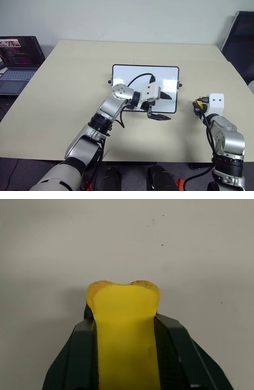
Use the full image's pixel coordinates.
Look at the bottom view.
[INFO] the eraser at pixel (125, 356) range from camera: 3.4 in
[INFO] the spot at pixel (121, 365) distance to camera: 3.4 in
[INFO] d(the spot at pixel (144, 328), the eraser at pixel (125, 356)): 0.6 in
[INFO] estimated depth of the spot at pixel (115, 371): 3.3 in
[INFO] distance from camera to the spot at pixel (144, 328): 3.7 in
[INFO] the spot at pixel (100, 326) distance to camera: 3.6 in
